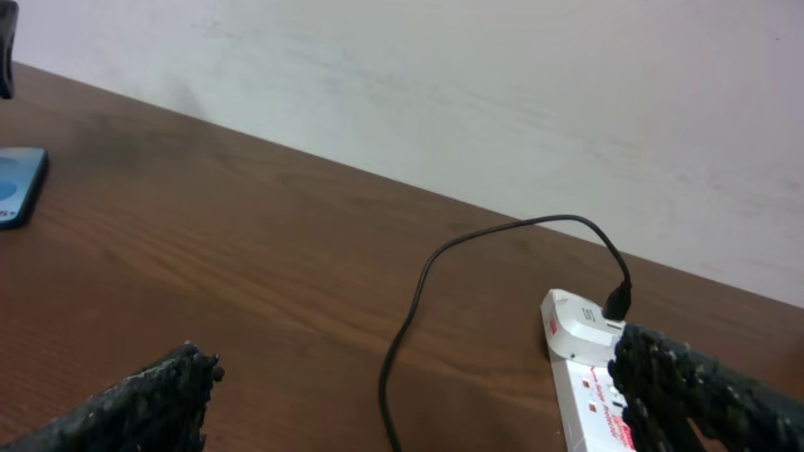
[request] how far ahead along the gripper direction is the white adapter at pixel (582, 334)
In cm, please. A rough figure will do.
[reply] 18 cm
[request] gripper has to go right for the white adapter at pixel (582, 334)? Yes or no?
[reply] yes
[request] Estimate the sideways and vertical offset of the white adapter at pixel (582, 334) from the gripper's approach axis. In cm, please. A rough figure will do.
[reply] right by 14 cm, then down by 14 cm
